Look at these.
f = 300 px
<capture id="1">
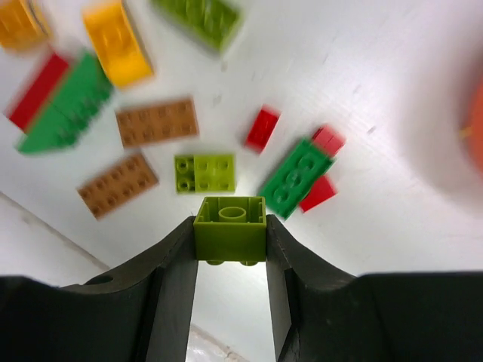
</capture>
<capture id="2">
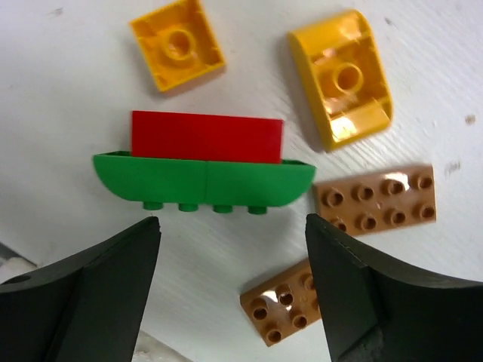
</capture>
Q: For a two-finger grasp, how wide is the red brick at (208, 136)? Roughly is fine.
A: 2 centimetres
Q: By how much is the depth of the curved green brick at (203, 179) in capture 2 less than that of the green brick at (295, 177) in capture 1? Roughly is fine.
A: 11 centimetres
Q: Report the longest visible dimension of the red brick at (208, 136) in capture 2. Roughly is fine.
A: 6 centimetres
